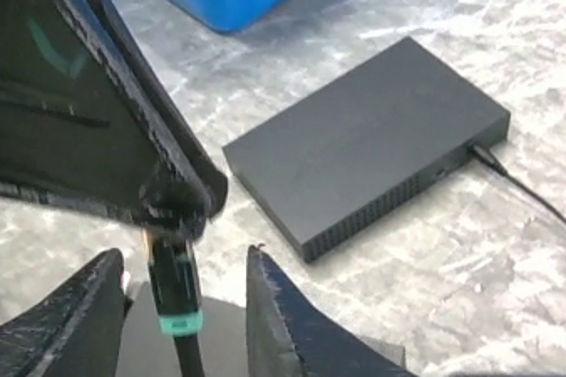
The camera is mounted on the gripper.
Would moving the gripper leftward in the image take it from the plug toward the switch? no
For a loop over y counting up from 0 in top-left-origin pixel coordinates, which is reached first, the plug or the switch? the switch
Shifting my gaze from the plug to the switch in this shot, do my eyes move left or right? right
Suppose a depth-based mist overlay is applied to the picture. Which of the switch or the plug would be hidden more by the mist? the switch
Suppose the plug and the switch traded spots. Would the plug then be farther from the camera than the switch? yes
